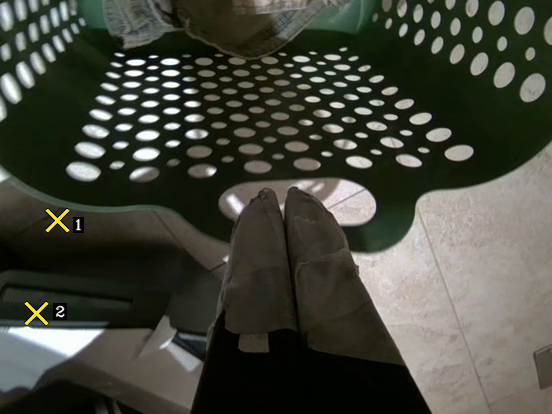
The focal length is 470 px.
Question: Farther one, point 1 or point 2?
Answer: point 1

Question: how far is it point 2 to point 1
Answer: about 20.9 centimeters

